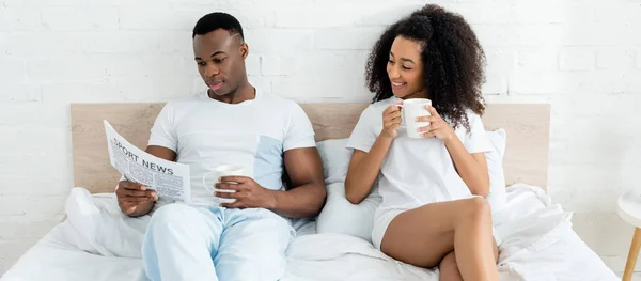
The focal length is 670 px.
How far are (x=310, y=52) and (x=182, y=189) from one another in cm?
72

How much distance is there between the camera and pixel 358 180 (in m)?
1.81

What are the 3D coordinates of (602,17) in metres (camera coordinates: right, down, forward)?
(0.86, -0.38, 2.06)

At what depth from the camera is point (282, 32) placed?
2.07 m

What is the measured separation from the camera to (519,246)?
5.36 ft

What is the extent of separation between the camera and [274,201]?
1795 mm

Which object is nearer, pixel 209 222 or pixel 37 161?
pixel 209 222

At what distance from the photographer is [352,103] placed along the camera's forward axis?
212cm

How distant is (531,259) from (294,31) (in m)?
0.98

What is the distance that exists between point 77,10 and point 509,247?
1.44 meters

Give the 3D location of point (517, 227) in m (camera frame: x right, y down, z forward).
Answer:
(0.52, 0.23, 1.78)

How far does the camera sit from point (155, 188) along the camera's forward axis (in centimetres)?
161

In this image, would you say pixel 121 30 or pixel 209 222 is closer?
pixel 209 222

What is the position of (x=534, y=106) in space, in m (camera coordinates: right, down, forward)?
(0.67, -0.11, 2.09)

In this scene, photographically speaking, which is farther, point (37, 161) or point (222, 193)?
point (37, 161)

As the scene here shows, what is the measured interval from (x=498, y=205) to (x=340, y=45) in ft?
2.22

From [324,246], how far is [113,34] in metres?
0.97

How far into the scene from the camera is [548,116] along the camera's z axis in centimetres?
210

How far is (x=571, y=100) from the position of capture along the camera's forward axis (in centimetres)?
212

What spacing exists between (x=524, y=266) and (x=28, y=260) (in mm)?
1170

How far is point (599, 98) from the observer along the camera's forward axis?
2117 millimetres
